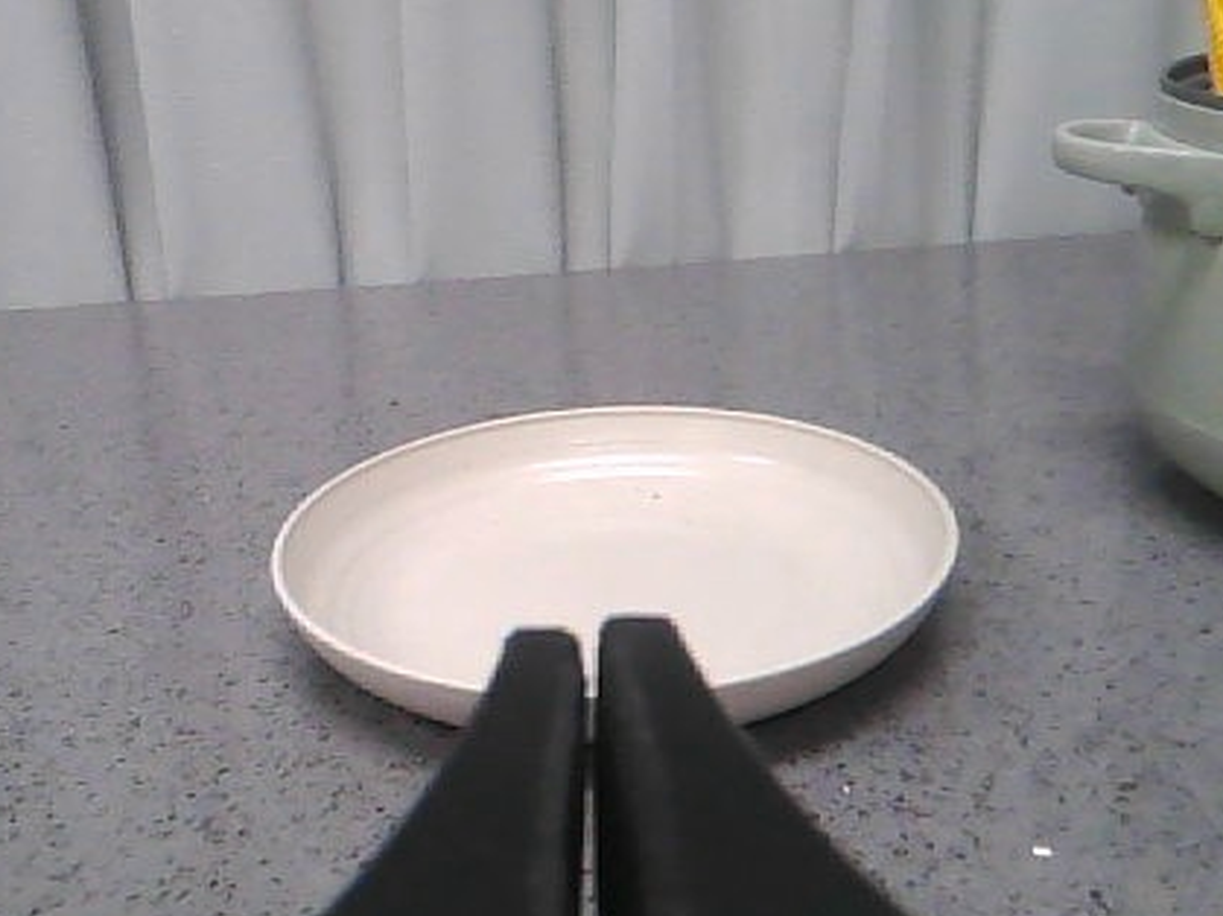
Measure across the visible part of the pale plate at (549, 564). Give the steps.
Physical size ≈ 19.0 cm
Edge pixels: (272, 567), (952, 560)
Apparent size = √((952 - 272)² + (567 - 560)²) = 680 px
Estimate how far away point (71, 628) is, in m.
0.442
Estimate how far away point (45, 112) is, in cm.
79.3
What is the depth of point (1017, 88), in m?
0.834
